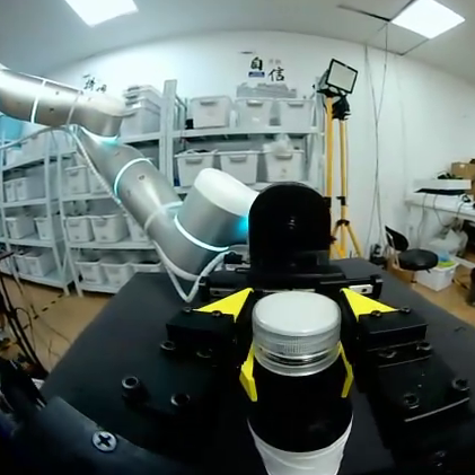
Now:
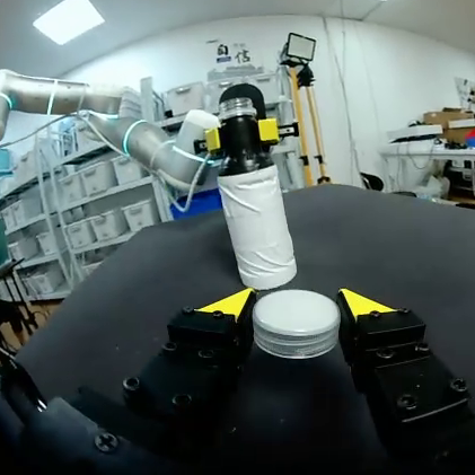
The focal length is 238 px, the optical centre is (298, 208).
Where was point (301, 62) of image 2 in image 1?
[339, 93]
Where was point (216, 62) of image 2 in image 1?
[247, 76]
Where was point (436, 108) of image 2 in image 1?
[464, 159]
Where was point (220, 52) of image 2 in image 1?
[254, 66]
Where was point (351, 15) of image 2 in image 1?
[394, 48]
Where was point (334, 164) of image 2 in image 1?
[355, 207]
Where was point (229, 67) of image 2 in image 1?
[261, 83]
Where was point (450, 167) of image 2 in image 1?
[471, 222]
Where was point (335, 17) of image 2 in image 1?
[378, 48]
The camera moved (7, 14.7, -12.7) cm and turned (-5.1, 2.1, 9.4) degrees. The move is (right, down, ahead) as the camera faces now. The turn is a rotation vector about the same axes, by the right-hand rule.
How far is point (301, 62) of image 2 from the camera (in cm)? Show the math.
Same point in image 1: (339, 93)
Lens distortion: too large to triangulate
Depth by eye ≈ 162.8 cm
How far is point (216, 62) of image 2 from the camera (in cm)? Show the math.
Same point in image 1: (247, 76)
Lens distortion: too large to triangulate
Depth by eye ≈ 200.2 cm
